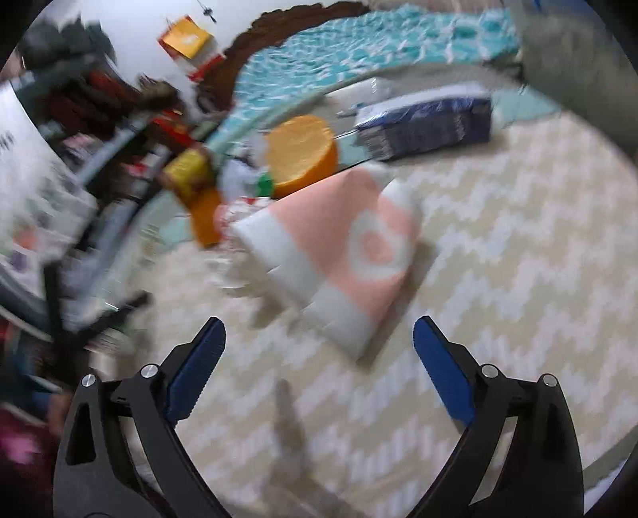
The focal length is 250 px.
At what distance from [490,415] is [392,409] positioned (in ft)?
0.193

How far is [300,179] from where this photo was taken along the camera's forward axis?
175 mm

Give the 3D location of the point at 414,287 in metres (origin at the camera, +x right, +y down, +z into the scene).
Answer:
(0.051, 0.016, 0.125)

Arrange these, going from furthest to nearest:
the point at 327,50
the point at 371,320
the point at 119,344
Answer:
the point at 327,50 → the point at 119,344 → the point at 371,320

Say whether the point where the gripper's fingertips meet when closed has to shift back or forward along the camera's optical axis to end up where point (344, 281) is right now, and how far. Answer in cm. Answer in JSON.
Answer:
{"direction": "back", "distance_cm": 2.5}

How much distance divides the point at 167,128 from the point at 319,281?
220.2 cm

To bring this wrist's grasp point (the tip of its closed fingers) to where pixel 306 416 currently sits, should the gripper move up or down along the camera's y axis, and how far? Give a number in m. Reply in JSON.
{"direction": "down", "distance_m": 0.047}

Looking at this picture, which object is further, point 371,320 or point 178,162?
point 178,162

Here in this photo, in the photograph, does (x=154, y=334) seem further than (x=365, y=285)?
Yes

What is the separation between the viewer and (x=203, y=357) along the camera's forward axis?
0.083m

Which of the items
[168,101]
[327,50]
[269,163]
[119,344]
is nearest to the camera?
[269,163]

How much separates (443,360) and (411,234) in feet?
0.204

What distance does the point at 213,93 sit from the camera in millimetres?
1727

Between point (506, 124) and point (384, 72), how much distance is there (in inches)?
11.59

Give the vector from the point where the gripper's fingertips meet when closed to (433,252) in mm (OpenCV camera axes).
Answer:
(65, -39, 2)

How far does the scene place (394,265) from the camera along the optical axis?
11.2 centimetres

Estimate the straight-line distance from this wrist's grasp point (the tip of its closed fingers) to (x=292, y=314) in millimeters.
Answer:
29

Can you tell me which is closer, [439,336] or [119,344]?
[439,336]

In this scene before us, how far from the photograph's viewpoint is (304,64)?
42.32 inches

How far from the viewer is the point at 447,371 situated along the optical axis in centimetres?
7.2

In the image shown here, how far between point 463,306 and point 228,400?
0.499ft

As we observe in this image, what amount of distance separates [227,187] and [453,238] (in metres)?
0.202

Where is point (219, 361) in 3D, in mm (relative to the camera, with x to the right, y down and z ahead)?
(-71, 75, 157)

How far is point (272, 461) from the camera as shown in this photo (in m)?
0.100

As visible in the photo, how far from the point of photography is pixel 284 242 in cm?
9.8

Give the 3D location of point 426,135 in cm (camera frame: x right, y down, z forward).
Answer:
(8.7, -9.9, 16.9)

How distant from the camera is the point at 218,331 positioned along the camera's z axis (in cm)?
10.0
